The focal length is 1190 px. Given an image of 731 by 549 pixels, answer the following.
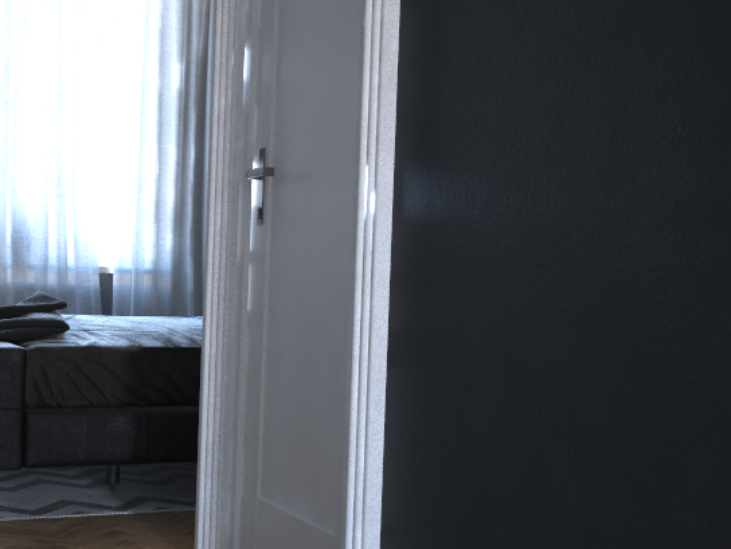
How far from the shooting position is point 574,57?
196cm

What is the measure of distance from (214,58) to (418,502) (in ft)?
5.09

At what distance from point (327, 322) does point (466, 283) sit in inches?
27.4

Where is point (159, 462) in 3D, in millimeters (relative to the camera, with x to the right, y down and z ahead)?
(-716, 651, 4126)

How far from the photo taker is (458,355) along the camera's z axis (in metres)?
2.25

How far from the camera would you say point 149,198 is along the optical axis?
6985mm

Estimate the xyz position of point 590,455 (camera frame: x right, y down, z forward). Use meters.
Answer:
(0.36, 0.29, 1.88)

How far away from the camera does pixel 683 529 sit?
1686mm

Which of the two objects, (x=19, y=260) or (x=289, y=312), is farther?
(x=19, y=260)

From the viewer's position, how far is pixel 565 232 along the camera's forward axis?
6.44 feet

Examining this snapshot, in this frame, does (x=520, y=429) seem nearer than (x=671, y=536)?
No

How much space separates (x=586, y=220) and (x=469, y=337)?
0.40m

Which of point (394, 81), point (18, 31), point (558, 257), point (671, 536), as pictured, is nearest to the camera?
point (671, 536)

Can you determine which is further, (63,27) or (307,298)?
(63,27)

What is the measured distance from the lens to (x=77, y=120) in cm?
673

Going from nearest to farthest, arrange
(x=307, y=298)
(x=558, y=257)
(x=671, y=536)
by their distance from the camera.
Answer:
(x=671, y=536) < (x=558, y=257) < (x=307, y=298)

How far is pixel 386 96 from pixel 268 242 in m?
0.82

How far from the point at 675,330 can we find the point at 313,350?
134 centimetres

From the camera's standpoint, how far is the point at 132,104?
6917 mm

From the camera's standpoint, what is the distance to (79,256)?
6730mm

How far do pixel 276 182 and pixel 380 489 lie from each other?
3.30 ft

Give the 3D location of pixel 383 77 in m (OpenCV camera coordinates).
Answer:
(0.04, -0.41, 2.50)

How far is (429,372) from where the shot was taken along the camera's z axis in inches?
92.5
